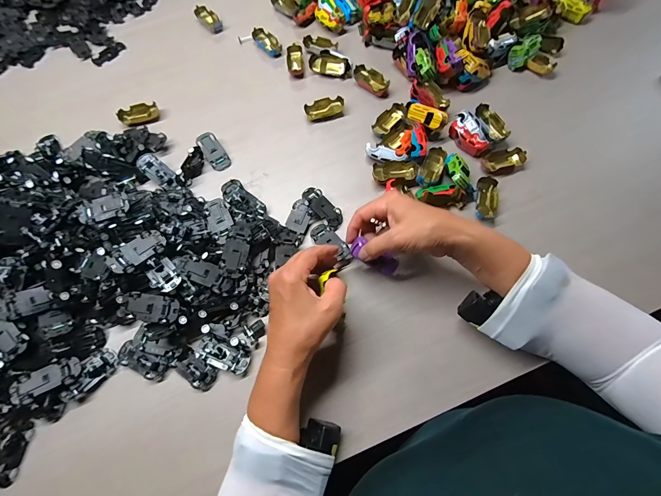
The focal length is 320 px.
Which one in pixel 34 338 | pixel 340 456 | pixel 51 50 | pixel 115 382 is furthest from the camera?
pixel 51 50

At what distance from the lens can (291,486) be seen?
293 millimetres

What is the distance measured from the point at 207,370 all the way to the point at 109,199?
0.251 meters

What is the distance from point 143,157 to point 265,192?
19.1 centimetres

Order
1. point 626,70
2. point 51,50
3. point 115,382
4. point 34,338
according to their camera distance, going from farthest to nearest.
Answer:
1. point 51,50
2. point 626,70
3. point 115,382
4. point 34,338

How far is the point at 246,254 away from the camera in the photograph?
0.398 m

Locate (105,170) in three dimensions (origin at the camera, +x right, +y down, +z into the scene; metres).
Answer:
(-0.333, -0.115, 0.467)

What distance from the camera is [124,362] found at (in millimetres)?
383

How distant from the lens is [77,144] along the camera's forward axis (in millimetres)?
498

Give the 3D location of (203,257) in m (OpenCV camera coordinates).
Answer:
(-0.156, 0.012, 0.386)

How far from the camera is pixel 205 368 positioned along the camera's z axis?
0.376m

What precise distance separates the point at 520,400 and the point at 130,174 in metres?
0.560

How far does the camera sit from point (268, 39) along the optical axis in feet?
1.900

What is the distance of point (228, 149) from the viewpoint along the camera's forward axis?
19.85 inches

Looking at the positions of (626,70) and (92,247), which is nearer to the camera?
(92,247)

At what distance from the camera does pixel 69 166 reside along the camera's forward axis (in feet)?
1.538

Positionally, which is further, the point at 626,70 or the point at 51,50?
the point at 51,50

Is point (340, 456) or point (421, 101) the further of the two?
point (421, 101)

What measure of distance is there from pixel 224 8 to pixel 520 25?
0.553 m

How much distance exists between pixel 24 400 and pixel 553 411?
20.66 inches

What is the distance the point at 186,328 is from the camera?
399 mm

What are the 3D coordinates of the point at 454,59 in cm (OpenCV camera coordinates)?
(19.2, -29.0, 48.6)

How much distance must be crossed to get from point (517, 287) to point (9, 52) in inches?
36.72
